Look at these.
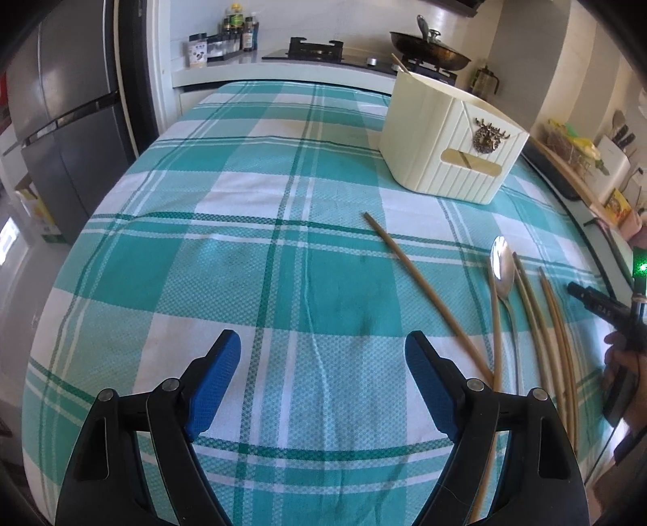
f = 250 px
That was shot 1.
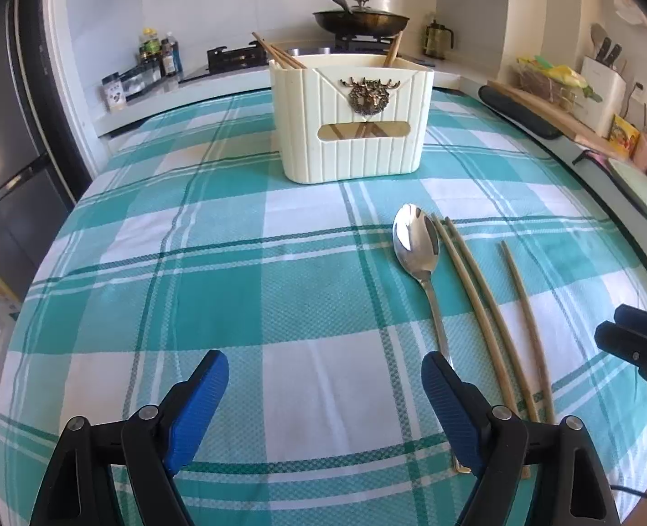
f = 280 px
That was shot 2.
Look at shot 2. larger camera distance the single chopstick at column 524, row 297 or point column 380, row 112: Point column 380, row 112
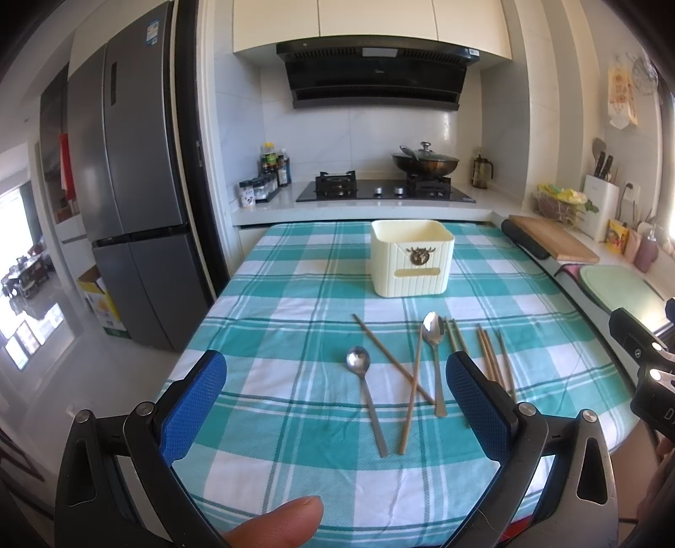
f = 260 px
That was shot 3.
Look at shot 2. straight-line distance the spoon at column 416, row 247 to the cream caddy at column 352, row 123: 135 mm
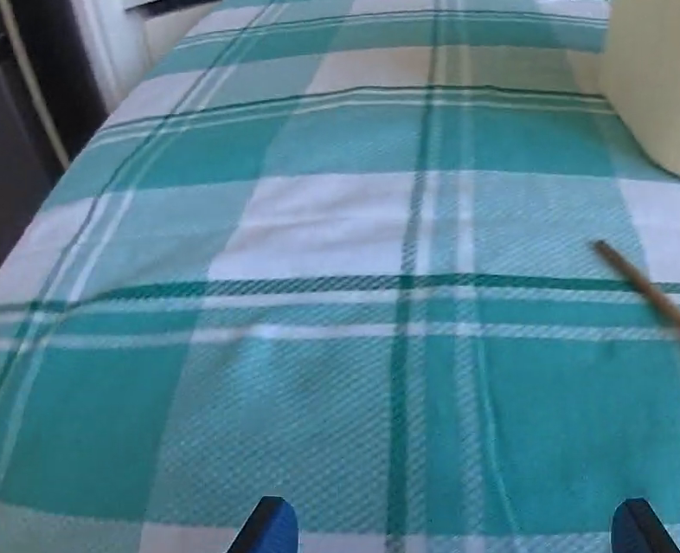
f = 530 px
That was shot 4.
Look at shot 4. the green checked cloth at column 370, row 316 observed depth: 192 mm
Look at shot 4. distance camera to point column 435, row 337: 181 mm
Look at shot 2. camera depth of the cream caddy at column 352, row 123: 247 mm
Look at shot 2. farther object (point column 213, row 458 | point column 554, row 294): Point column 554, row 294
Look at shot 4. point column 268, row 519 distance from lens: 100 mm
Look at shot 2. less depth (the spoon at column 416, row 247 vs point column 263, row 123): The spoon at column 416, row 247
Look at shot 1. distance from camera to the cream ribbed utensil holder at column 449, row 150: 220 mm
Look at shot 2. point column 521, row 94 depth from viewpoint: 456 mm
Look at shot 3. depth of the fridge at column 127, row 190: 833 mm
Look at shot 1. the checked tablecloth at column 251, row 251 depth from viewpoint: 190 mm
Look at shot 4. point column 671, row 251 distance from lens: 195 mm
